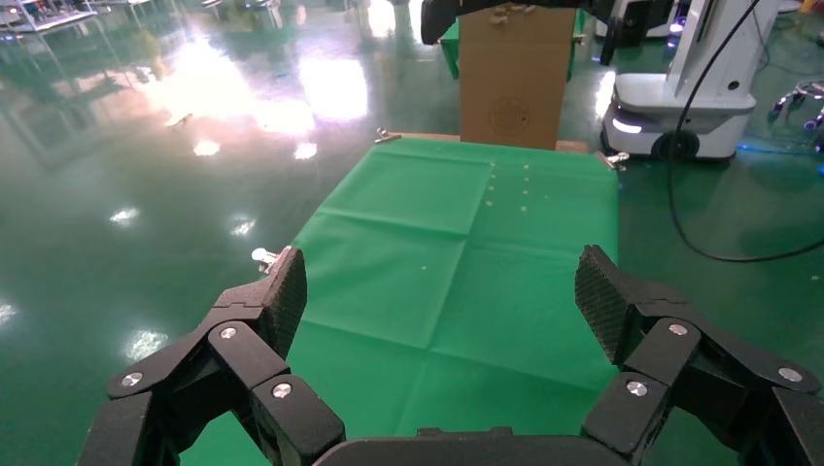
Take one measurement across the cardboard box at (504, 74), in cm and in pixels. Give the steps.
Real span ~ 36.5 cm
Opposite edges: (461, 71), (565, 79)
Apparent span = sqrt((565 - 461)**2 + (79 - 71)**2) = 104 px
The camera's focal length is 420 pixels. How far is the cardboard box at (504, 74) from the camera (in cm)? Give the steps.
Depth = focal length * real span / apparent span = 420 * 36.5 / 104 = 147.4 cm
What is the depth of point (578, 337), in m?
0.62
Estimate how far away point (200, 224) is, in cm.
190.5
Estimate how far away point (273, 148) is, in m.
2.38
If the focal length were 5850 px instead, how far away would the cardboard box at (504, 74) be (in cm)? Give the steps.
Depth = focal length * real span / apparent span = 5850 * 36.5 / 104 = 2053.1 cm
